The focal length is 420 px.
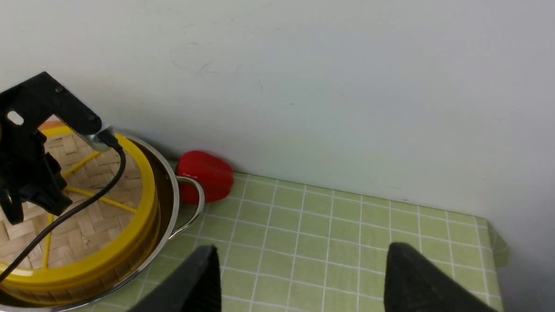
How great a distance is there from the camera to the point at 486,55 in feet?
1.55

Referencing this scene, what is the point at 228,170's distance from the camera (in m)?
0.65

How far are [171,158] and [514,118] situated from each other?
0.51 meters

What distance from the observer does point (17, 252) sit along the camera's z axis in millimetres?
477

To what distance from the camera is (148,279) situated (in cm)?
56.8

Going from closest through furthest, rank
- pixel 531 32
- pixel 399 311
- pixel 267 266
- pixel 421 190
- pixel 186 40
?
pixel 399 311
pixel 531 32
pixel 186 40
pixel 267 266
pixel 421 190

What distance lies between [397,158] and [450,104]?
0.12 metres

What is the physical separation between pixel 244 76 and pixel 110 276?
0.29 meters

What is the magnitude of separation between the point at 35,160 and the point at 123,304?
221 millimetres

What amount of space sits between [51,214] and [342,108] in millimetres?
377

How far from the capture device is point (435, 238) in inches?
26.01

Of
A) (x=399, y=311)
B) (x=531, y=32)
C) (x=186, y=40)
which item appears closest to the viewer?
(x=399, y=311)

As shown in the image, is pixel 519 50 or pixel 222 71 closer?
pixel 519 50

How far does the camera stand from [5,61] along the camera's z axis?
600 millimetres

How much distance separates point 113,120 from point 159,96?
0.11 meters

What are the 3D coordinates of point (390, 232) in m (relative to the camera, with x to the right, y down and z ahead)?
(0.177, 0.120, 0.660)

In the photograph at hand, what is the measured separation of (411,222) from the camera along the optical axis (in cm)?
67.7

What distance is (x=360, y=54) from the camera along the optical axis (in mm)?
500

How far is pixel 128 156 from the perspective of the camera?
0.58m

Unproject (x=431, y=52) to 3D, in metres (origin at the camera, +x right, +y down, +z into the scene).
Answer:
(0.175, -0.118, 0.482)

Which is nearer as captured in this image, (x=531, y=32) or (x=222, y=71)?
(x=531, y=32)

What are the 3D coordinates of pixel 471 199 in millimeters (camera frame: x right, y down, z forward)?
(309, 69, 669)

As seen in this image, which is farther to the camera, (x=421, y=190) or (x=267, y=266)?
(x=421, y=190)
